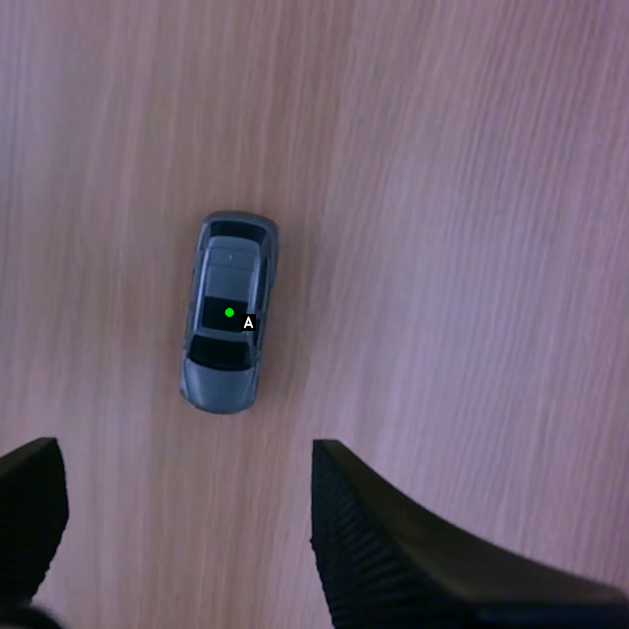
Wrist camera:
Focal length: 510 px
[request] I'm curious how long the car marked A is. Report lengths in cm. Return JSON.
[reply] {"estimate_cm": 6.7}
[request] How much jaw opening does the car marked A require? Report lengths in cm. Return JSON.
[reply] {"estimate_cm": 2.5}
